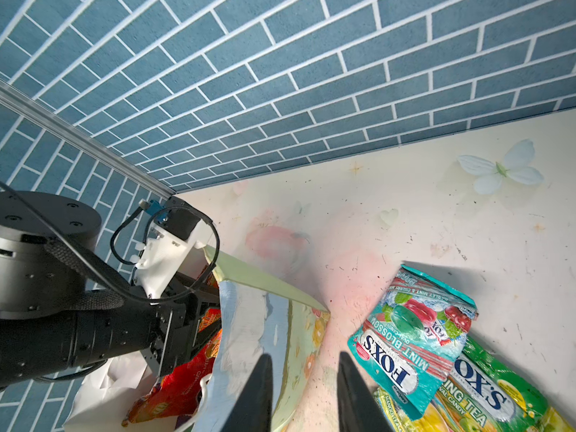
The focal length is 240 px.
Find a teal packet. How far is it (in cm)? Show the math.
Location: (406, 345)
Endpoints: (380, 386), (446, 284)
Apparent size = √((446 − 380)² + (386 − 284)²) = 121 px
Actual size ≈ 16.2 cm
Depth = focal length × actual size ÷ apparent size = 240 × 16.2 ÷ 121 = 32.1 cm
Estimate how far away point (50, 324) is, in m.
0.170
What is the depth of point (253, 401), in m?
0.070
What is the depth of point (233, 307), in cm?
20.3
